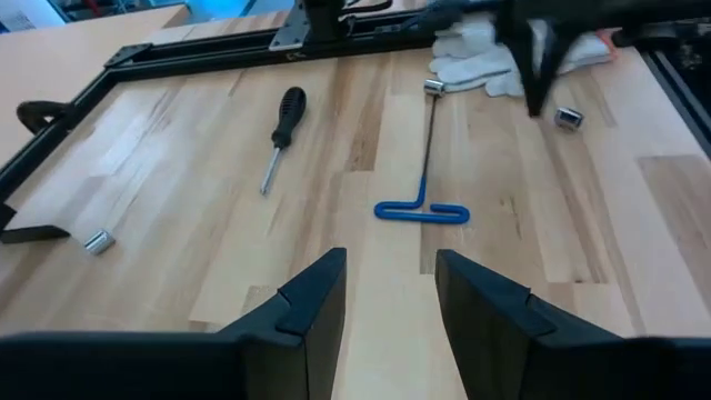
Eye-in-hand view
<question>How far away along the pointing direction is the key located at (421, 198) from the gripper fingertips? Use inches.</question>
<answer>~7.9 inches</answer>
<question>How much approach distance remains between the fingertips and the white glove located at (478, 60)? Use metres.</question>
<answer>~0.349 metres</answer>
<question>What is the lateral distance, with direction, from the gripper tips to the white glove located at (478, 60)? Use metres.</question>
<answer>right by 0.126 metres</answer>
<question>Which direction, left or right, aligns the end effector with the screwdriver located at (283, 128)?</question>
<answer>left</answer>
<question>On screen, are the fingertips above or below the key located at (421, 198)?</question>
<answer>below</answer>
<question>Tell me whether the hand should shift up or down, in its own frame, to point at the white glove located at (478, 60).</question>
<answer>up</answer>
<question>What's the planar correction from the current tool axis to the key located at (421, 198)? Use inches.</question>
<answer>right by 1.7 inches; down by 1.9 inches</answer>
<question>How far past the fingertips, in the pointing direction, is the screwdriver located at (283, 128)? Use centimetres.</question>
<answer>~29.8 centimetres</answer>
